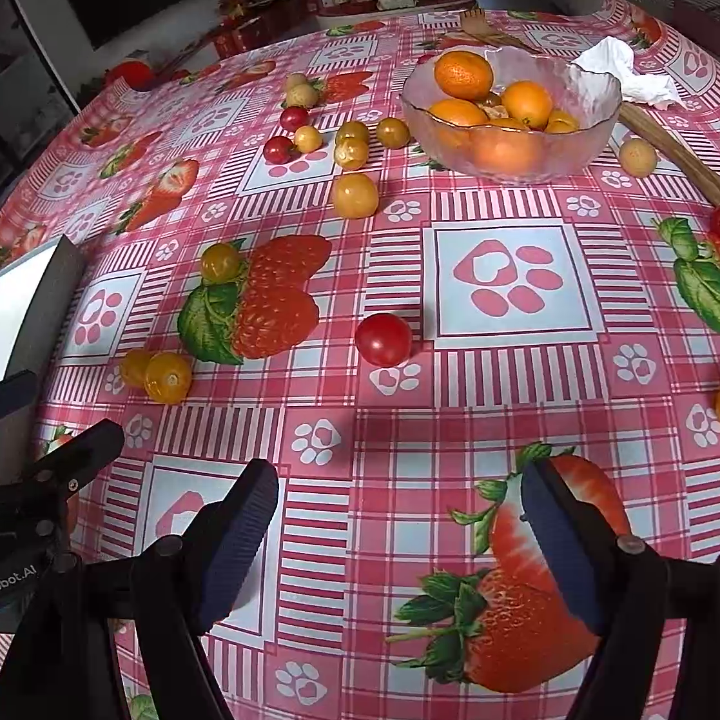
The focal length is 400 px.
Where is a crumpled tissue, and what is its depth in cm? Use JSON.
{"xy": [628, 74], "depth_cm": 20.0}
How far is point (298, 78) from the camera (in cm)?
28.8
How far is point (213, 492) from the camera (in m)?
0.144
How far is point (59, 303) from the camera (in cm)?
21.2
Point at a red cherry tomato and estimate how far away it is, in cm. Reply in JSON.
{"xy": [384, 340], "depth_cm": 14.4}
